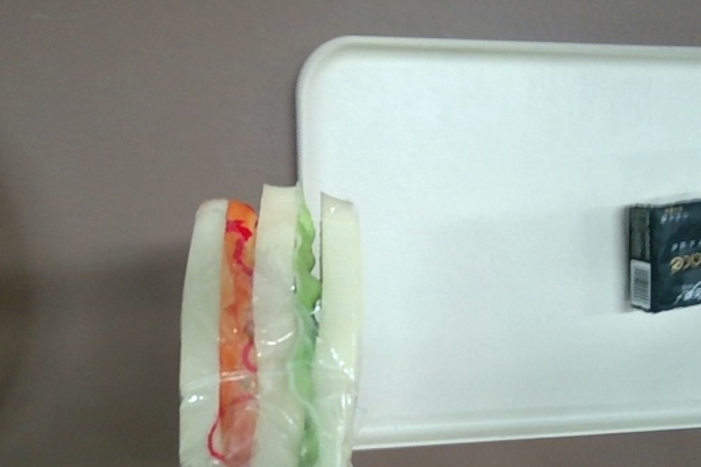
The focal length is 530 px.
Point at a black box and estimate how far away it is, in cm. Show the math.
Position in the image: (675, 238)
Opposite edges: (675, 201), (675, 307)
Span in the image = 307 - 201 = 106 px
Actual span ≈ 7.1 cm
Distance = focal length * actual span / span in the image = 530 * 7.1 / 106 = 35.5 cm
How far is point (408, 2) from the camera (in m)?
0.32
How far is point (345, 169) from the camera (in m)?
0.33
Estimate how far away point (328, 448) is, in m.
0.12
